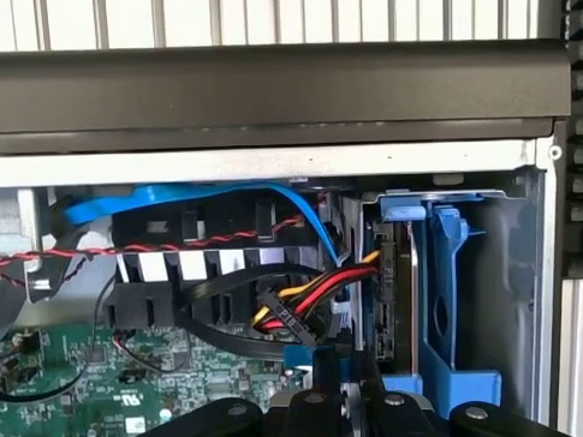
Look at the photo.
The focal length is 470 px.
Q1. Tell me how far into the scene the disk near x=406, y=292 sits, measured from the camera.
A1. Its depth is about 19.3cm.

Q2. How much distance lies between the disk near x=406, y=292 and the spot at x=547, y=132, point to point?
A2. 8.1cm

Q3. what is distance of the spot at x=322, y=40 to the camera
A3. I'd estimate 34.3cm.

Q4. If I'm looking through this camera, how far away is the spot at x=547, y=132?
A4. I'd estimate 16.9cm.

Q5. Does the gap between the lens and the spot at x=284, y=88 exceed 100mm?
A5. yep

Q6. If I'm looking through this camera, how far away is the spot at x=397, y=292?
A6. The camera is 19.2cm from the spot at x=397, y=292.

